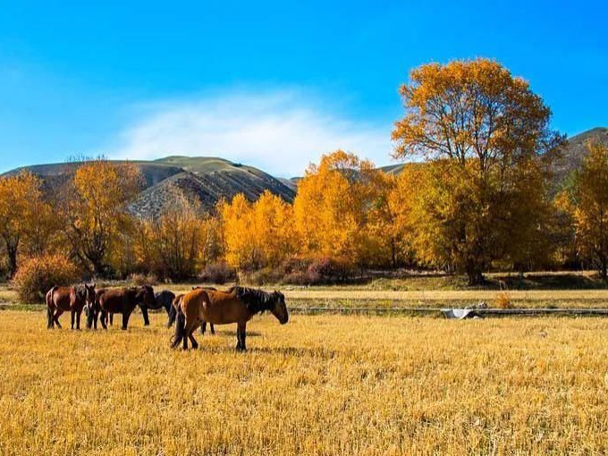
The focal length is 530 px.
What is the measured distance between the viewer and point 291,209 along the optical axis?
6269 cm

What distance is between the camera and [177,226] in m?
62.1

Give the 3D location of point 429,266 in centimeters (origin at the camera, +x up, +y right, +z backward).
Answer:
(-439, 1407, -6020)

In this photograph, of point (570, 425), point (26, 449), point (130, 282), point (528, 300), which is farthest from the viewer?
point (130, 282)

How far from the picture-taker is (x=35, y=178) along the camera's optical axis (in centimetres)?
6418

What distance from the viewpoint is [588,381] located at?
9.51 metres

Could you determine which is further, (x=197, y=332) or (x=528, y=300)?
(x=528, y=300)

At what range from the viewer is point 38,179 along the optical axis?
66.8 meters

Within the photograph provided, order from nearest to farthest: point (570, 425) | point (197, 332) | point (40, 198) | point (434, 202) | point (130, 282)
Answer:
point (570, 425) → point (197, 332) → point (434, 202) → point (130, 282) → point (40, 198)

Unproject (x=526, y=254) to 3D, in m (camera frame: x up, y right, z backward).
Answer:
(-1.93, 16.16, -39.51)

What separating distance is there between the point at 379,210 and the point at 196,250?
22.8 metres

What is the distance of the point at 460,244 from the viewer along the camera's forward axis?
128ft

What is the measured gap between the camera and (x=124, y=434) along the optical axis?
6460 mm

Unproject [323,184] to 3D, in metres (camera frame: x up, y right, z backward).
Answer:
(4.42, 1.92, -53.87)

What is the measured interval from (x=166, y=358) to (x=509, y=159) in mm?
33796

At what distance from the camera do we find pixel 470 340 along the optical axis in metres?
14.6

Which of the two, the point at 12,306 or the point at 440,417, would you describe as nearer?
the point at 440,417

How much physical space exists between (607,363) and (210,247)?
2329 inches

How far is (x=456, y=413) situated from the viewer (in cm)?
751

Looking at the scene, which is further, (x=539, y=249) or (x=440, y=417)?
(x=539, y=249)

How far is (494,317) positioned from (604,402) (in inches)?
530

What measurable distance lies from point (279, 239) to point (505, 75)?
2938cm

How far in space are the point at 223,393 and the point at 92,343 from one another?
7.15 m
